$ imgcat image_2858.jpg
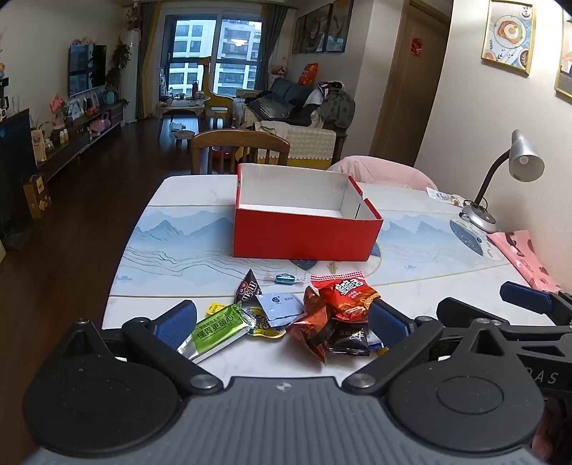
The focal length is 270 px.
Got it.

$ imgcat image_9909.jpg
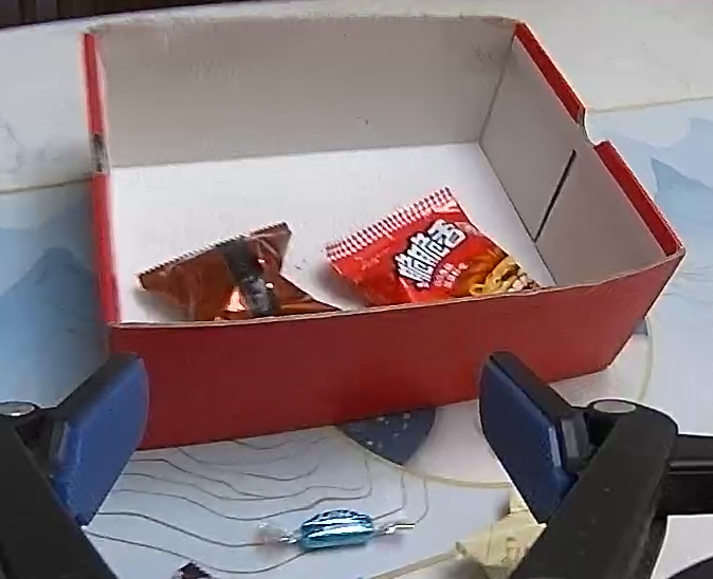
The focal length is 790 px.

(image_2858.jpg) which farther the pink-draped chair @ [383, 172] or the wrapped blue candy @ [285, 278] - the pink-draped chair
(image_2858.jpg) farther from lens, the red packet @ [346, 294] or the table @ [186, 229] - the table
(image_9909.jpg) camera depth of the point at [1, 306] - 42 cm
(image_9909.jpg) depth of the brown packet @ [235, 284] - 39 cm
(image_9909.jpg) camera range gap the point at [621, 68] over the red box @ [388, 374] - 31 cm
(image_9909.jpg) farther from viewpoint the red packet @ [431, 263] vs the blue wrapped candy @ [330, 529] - the red packet
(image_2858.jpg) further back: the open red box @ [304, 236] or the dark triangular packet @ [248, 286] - the open red box
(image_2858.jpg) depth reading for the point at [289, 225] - 47 cm
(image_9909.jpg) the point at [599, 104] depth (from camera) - 65 cm
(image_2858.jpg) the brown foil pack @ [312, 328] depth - 34 cm
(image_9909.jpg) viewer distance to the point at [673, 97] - 68 cm
